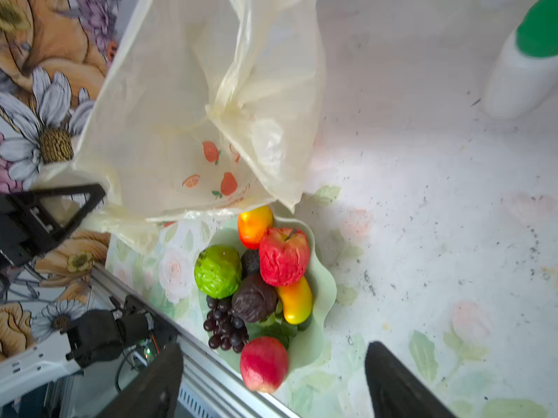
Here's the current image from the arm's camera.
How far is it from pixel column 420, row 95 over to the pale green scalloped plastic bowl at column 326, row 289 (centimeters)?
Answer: Roughly 26.6 cm in a straight line.
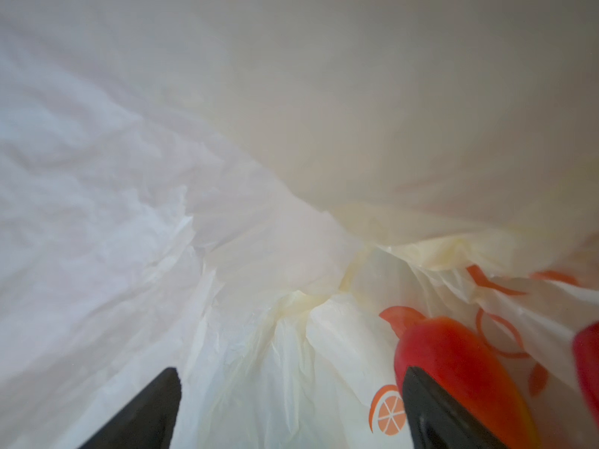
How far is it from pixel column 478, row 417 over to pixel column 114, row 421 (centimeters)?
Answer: Roughly 12.2 cm in a straight line.
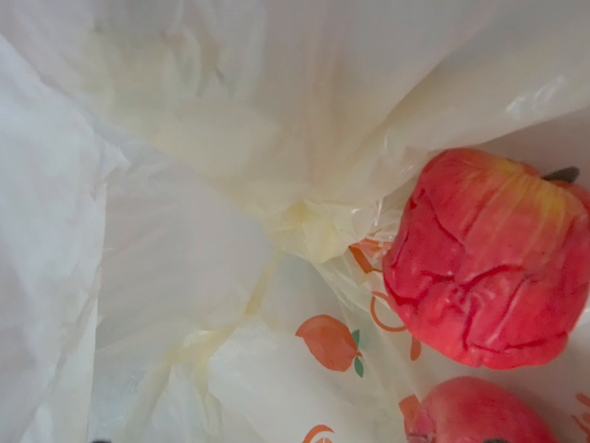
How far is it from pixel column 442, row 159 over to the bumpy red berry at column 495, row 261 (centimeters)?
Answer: Roughly 3.8 cm in a straight line.
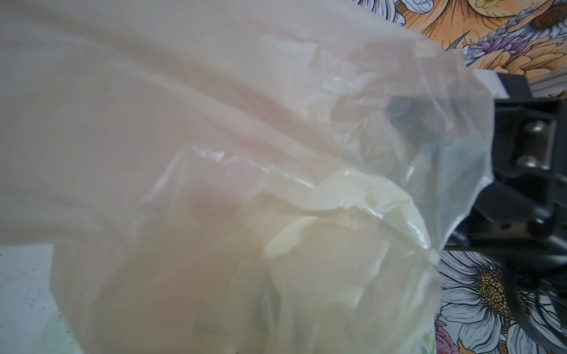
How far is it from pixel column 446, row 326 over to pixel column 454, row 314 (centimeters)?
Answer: Roughly 4.2 cm in a straight line.
